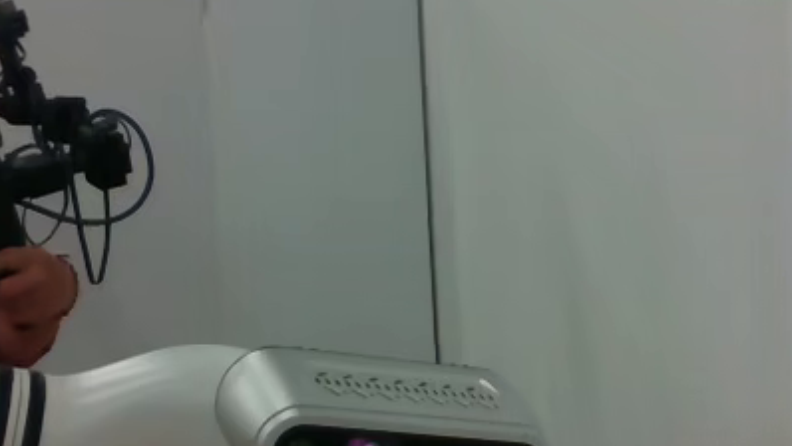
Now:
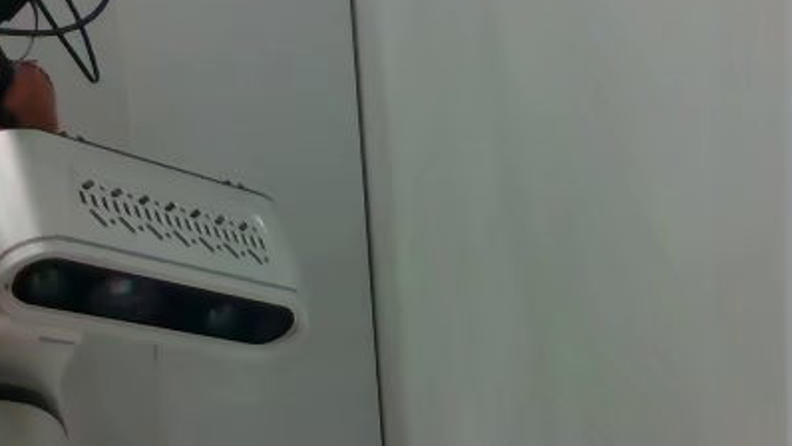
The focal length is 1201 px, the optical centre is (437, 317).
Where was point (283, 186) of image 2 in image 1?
[360, 328]
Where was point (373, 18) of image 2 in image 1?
[446, 177]
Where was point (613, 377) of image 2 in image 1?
out of view
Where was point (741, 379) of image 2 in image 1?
out of view
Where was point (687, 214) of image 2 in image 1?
[728, 387]
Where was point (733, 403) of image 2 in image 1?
out of view
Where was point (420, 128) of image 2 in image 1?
[488, 281]
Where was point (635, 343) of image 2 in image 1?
out of view
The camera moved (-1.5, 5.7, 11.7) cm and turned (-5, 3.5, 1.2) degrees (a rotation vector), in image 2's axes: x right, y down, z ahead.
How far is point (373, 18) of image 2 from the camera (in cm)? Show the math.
In image 1: (446, 177)
Lens distortion: small
With the camera's turn undone = (446, 177) rotated by (5, -3.5, -1.2) degrees = (368, 70)
Shift in y = 70 − 18 = 52 px
Pixels from centre = 70 − 317 = -247 px
Depth = (focal length × move down − pixels from centre × move ahead) ÷ shift = (1201 × 5.7 − (-247) × 11.7) ÷ 52 = (6845.7 − (-2889.9)) ÷ 52 = 9735.6 ÷ 52 = 187.2 cm
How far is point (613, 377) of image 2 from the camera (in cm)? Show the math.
In image 1: out of view, so can't triangulate
Depth ≈ 132.0 cm
